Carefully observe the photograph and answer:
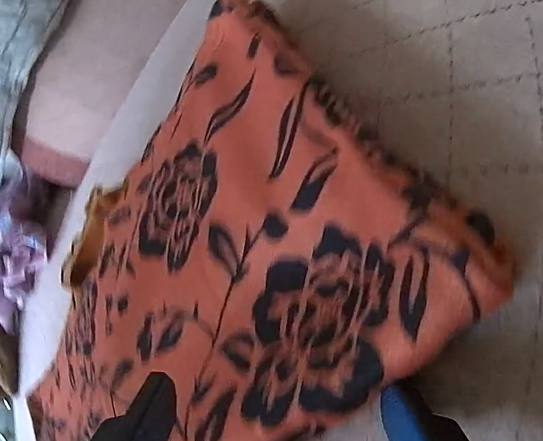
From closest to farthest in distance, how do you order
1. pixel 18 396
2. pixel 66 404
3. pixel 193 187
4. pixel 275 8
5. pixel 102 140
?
pixel 193 187 → pixel 275 8 → pixel 66 404 → pixel 102 140 → pixel 18 396

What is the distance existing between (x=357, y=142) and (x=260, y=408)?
9.8cm

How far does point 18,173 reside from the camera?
0.696 m

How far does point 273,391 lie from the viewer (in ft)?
0.431

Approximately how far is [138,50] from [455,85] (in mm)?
539

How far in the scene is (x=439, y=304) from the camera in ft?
0.309

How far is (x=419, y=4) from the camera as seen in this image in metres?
0.159

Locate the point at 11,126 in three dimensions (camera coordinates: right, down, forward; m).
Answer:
(-0.428, -0.167, 0.570)

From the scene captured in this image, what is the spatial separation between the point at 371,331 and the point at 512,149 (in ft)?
0.236

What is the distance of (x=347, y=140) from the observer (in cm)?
13.7

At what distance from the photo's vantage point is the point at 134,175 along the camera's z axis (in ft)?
1.086

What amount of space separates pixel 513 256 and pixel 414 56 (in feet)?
0.309

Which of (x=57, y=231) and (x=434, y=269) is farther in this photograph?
(x=57, y=231)

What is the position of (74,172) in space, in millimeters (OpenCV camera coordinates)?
(-357, -94, 683)

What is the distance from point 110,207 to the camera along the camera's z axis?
0.345m

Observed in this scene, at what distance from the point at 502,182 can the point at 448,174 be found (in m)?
0.020

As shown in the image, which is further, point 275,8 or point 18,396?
point 18,396

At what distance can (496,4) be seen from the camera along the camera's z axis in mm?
126

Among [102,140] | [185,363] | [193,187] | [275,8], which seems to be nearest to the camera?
[185,363]

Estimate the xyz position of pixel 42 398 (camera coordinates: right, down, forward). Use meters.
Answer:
(-0.284, 0.211, 0.413)

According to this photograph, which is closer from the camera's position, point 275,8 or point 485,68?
point 485,68

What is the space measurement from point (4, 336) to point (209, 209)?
838mm

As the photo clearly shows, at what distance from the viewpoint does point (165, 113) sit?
1.239 ft
